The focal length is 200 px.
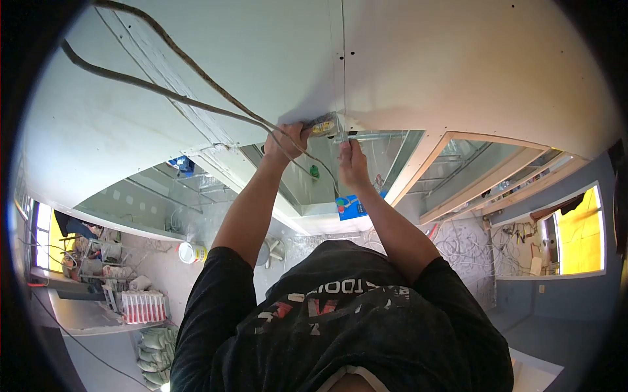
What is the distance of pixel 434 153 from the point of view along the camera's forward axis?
2.093 feet

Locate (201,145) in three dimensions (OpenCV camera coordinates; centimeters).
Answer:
(-36.8, -18.6, 50.3)

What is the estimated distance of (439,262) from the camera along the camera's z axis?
329mm

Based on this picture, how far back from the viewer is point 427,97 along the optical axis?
37.9cm

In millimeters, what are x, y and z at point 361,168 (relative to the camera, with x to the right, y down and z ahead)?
(85, -90, 449)

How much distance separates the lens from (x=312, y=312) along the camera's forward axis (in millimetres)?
235

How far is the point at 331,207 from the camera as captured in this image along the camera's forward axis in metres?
1.586

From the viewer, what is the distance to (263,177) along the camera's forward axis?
389 mm

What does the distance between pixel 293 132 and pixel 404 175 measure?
0.615m

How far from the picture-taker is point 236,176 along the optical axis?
730mm

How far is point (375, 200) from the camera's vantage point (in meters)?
0.441

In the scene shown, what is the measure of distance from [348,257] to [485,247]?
11.218 feet

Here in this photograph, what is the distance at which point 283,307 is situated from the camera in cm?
23.9

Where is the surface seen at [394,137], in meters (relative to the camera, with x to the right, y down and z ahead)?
(0.397, -0.403, 1.046)
